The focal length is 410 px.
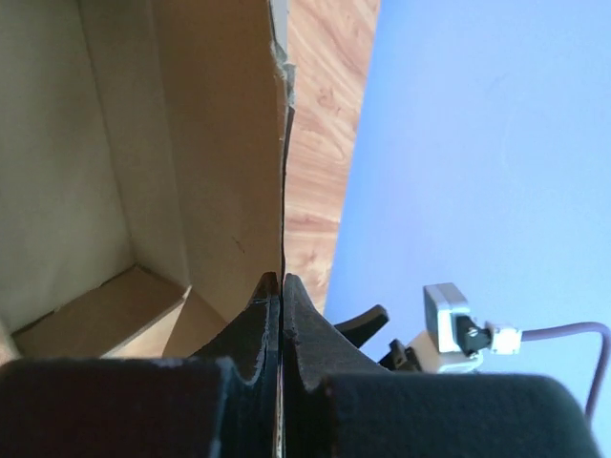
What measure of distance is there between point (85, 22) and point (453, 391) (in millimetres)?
249

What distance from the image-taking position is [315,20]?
1.643ft

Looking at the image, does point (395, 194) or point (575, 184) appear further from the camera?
point (395, 194)

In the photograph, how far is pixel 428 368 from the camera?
29.9 centimetres

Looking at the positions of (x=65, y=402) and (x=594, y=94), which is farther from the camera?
(x=594, y=94)

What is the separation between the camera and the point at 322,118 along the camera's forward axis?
22.54 inches

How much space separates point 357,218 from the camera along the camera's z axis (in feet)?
2.546

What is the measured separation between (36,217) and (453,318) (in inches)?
10.55

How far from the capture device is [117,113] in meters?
0.224

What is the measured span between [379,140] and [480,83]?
7.38 inches

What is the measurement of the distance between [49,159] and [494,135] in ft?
2.177

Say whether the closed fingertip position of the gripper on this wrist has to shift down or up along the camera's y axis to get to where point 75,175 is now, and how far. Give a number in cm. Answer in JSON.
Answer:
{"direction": "up", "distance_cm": 5.0}

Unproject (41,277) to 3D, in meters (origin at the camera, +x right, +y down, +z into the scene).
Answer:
(-0.153, 0.028, 0.229)

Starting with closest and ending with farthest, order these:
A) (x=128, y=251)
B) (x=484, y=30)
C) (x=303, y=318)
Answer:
(x=303, y=318)
(x=128, y=251)
(x=484, y=30)

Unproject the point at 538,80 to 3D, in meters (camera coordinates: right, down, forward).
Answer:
(0.368, -0.235, 0.668)

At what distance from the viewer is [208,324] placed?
0.233m

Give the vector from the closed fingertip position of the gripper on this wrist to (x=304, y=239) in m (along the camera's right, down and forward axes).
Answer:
(0.006, -0.003, 0.445)

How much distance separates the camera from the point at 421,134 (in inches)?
28.99

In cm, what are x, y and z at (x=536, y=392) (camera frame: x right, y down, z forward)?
(1.8, 1.3, 3.3)

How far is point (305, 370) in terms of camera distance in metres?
0.068

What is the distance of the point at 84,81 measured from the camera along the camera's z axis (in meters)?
0.221

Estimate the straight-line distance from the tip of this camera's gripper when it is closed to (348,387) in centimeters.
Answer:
11.7

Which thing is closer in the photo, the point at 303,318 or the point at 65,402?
the point at 65,402

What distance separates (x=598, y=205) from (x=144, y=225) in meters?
0.659

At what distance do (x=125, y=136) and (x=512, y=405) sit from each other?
23.8 centimetres

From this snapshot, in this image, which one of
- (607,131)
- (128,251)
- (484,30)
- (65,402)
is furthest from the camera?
(484,30)

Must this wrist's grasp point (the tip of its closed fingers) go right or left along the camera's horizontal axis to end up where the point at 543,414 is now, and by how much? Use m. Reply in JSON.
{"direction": "right", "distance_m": 0.027}
